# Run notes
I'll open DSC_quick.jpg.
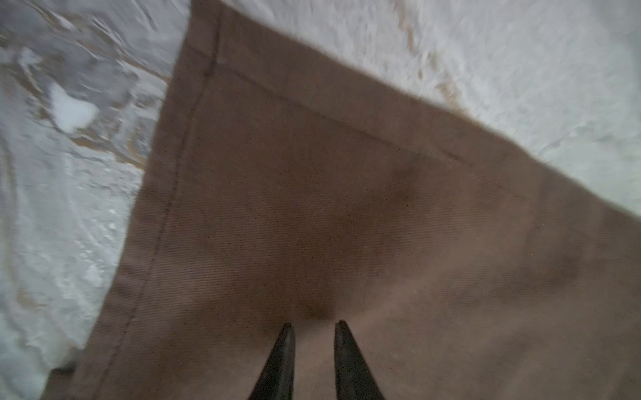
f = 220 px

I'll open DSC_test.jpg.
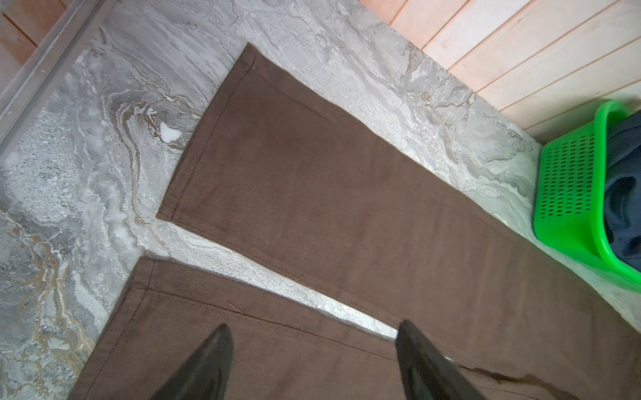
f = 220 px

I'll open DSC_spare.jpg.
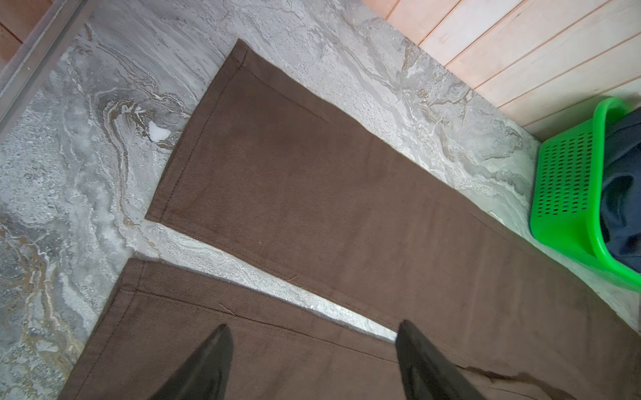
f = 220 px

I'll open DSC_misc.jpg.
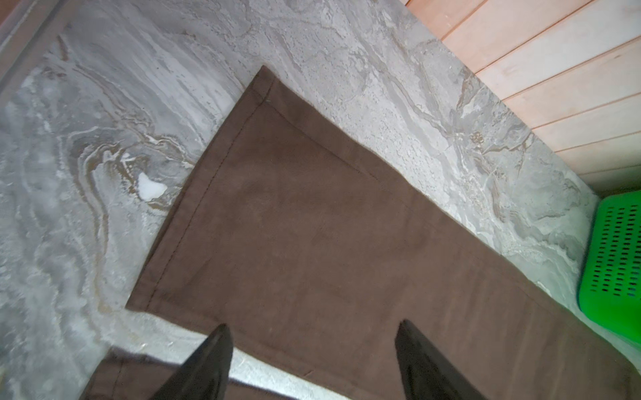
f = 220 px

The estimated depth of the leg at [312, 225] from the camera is 22 cm.
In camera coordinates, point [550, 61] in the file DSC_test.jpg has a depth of 36 cm.
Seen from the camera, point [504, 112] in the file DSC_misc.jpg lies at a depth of 31 cm.
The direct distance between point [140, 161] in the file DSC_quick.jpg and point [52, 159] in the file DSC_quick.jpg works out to 4 cm.
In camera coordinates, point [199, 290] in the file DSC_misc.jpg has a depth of 19 cm.
